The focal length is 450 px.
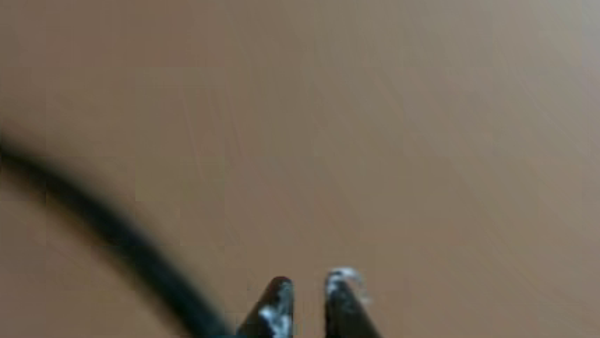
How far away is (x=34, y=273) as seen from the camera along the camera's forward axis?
0.34 meters

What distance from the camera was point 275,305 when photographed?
0.08 metres

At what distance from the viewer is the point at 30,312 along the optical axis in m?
0.34

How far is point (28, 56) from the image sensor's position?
11.75 inches
